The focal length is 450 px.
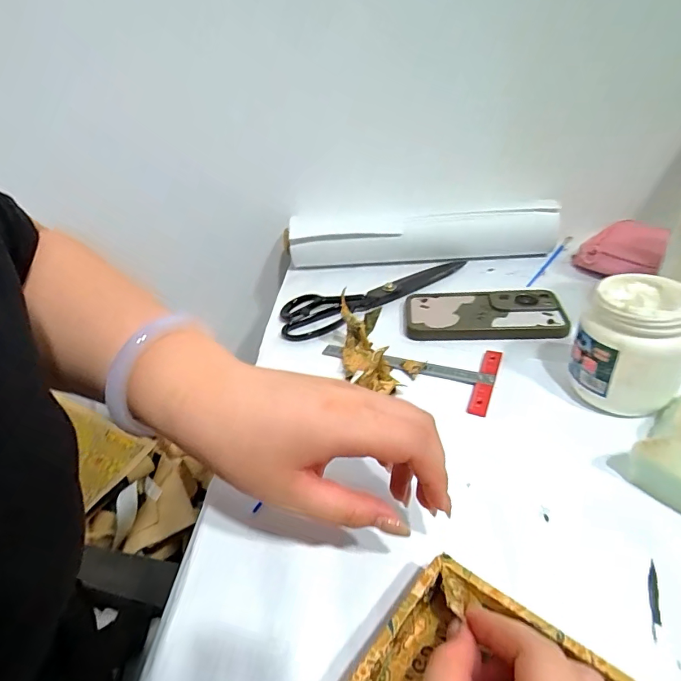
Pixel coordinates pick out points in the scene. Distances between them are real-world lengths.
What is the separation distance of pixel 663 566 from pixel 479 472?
0.12 meters

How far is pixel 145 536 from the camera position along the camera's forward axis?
669 mm

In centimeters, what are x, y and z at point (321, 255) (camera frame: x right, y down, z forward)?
(-2.6, -11.5, 60.8)

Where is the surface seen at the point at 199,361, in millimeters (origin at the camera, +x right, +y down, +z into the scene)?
(-84, 12, 268)

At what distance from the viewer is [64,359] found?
0.939ft

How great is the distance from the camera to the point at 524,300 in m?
0.49

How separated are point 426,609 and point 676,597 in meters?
0.14

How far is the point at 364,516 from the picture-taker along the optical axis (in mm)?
246

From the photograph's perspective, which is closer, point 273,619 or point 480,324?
point 273,619

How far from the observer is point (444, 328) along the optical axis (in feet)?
1.52

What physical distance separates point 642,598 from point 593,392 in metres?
0.15

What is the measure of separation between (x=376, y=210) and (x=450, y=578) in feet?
1.52

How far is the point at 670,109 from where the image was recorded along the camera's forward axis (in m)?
0.66

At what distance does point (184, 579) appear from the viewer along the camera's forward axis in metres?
0.29

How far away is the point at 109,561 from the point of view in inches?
19.38

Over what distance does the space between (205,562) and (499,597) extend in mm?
180

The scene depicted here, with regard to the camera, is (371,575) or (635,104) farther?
(635,104)

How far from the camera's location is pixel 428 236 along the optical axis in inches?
24.17

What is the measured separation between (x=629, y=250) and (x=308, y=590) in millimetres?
517

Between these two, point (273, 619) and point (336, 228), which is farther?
point (336, 228)

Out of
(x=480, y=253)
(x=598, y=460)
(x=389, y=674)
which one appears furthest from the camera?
(x=480, y=253)

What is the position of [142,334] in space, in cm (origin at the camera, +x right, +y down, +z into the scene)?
(-12.9, -0.4, 29.3)

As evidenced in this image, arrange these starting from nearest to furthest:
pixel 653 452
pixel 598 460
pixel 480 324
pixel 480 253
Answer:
pixel 653 452, pixel 598 460, pixel 480 324, pixel 480 253
